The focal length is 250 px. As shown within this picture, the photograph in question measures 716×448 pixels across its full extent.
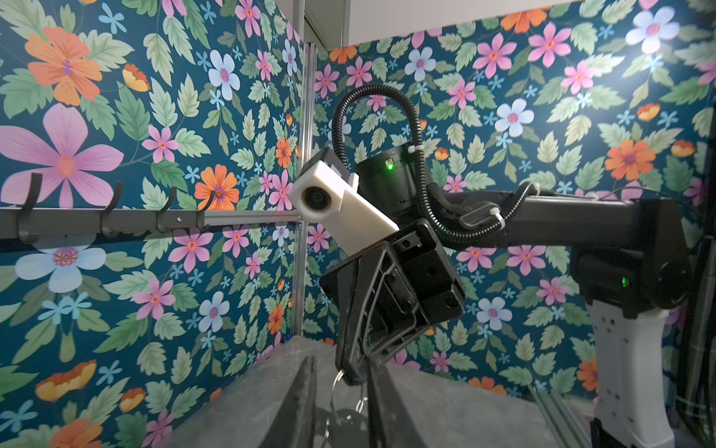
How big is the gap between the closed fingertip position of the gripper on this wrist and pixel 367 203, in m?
0.121

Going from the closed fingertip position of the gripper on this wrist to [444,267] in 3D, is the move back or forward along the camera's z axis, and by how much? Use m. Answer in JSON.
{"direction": "forward", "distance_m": 0.088}

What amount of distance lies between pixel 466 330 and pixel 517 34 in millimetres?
771

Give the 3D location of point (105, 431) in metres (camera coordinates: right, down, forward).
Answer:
(-0.385, 0.309, 0.405)

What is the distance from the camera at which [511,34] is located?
66.3 cm

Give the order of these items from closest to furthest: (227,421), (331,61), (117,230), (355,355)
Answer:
(355,355), (117,230), (227,421), (331,61)

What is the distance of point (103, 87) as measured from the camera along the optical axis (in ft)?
1.206

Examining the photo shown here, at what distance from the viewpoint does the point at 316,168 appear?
0.173 m

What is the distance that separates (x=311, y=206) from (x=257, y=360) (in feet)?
2.341

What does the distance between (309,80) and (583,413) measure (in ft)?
3.828

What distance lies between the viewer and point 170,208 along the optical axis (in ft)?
1.558

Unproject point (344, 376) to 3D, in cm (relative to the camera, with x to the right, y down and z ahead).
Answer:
(0.1, 7.5, 13.5)

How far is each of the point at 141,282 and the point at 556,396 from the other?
3.279 ft

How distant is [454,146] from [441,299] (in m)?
0.659

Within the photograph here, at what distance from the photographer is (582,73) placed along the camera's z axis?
61.5cm

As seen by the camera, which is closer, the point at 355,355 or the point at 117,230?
the point at 355,355

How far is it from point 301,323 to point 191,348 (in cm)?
42.6

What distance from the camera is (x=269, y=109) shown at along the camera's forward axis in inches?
27.76

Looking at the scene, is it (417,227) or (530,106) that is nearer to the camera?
(417,227)

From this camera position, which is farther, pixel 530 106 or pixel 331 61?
pixel 331 61

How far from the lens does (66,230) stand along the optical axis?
321mm

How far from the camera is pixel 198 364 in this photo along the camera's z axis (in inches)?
22.16

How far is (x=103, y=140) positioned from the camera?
37.4cm

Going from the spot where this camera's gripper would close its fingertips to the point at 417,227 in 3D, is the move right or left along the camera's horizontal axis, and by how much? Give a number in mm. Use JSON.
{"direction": "right", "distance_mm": 57}

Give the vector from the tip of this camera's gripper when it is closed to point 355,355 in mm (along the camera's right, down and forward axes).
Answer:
(7, 14, 41)

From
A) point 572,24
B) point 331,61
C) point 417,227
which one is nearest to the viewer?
point 417,227

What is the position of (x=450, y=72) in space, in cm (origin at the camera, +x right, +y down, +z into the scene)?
(30.8, -41.5, 72.0)
